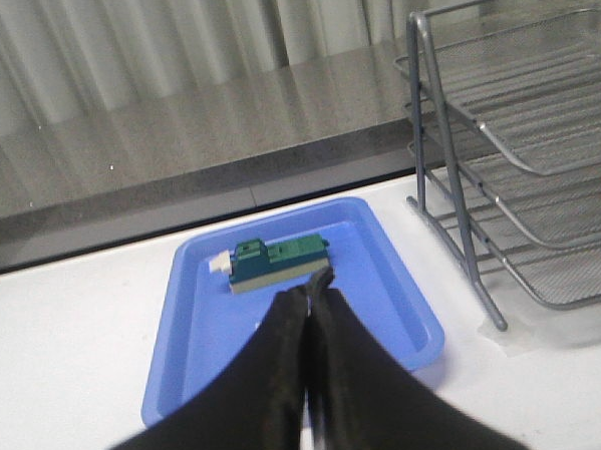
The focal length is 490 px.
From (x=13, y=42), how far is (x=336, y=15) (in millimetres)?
722

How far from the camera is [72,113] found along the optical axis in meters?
1.205

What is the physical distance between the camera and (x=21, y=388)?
532 mm

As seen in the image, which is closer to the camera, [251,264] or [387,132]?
[251,264]

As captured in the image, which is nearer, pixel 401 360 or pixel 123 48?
pixel 401 360

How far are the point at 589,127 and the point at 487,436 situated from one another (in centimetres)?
44.0

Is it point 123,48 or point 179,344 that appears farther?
point 123,48

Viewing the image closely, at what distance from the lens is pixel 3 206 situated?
0.761 metres

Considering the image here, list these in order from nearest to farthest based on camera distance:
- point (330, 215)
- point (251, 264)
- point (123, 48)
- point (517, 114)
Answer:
point (517, 114) < point (251, 264) < point (330, 215) < point (123, 48)

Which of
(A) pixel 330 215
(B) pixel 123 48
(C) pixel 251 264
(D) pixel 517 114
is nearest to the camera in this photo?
(D) pixel 517 114

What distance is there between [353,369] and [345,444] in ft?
0.056

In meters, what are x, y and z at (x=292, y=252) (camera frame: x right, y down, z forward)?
(-0.009, 0.031, 0.573)

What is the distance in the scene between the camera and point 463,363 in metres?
0.423

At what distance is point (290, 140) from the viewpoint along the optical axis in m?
0.732

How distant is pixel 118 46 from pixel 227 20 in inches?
10.12

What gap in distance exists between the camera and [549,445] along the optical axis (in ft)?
1.129

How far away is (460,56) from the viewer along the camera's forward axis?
0.619m

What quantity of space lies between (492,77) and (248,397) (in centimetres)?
58.4

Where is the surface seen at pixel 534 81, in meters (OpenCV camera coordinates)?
(0.257, -0.158, 0.537)

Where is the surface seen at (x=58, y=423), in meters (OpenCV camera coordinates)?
(-0.228, 0.187, 0.477)

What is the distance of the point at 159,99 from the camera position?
116.6cm

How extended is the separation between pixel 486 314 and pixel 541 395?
99 millimetres

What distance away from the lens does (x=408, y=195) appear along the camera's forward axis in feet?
2.224
